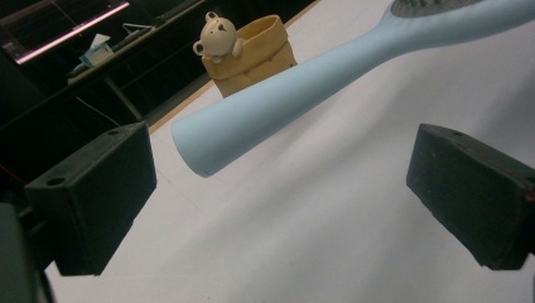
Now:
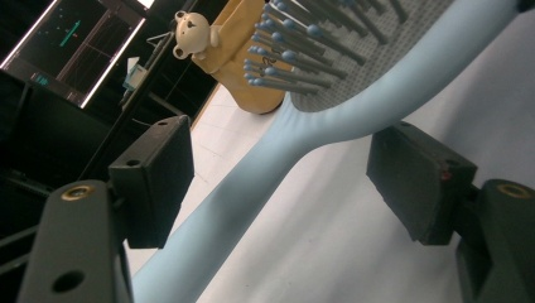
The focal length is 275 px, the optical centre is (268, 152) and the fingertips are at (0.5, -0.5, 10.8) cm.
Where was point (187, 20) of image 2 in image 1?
[219, 23]
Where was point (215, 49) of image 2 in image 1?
[233, 58]
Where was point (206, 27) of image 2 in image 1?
[233, 35]
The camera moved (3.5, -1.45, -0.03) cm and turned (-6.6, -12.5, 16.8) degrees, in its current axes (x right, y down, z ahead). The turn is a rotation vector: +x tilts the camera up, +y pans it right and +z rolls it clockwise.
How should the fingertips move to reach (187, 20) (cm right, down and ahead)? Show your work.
Match in image 1: (219, 23)
Lens distortion: small
With the camera's turn undone = (219, 23) rotated by (6.6, 12.5, -16.8) degrees = (237, -1)
Parallax in x = 237 - 187 = 50 px
Pixels from centre = 237 - 268 = -31 px
Depth = (focal length * move right - pixels from centre * move ahead) / parallax = (275 * 3.5 - (-31) * (-0.03)) / 50 = (962.5 - 0.93) / 50 = 961.57 / 50 = 19.2 cm
Right of the camera = (x - centre x) * depth / focal length = (187 - 268) * 19.2 / 275 = -5.7 cm
Down from the camera = (y - centre y) * depth / focal length = (20 - 152) * 19.2 / 275 = -9.2 cm
Offset = (right, down, depth) - fingertips = (-5.7, -9.2, 19.2) - (0.5, -0.5, 10.8) = (-6.2, -8.7, 8.4) cm
Would the fingertips close on that exact spot? no
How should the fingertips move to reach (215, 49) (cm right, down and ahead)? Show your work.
Match in image 1: (233, 58)
Lens distortion: small
With the camera's turn undone = (233, 58) rotated by (6.6, 12.5, -16.8) degrees = (261, 29)
Parallax in x = 261 - 215 = 46 px
Pixels from centre = 261 - 268 = -7 px
Depth = (focal length * move right - pixels from centre * move ahead) / parallax = (275 * 3.5 - (-7) * (-0.03)) / 46 = (962.5 - 0.21) / 46 = 962.29 / 46 = 20.9 cm
Right of the camera = (x - centre x) * depth / focal length = (215 - 268) * 20.9 / 275 = -4.0 cm
Down from the camera = (y - centre y) * depth / focal length = (49 - 152) * 20.9 / 275 = -7.8 cm
Offset = (right, down, depth) - fingertips = (-4.0, -7.8, 20.9) - (0.5, -0.5, 10.8) = (-4.5, -7.3, 10.1) cm
Would the fingertips close on that exact spot? no
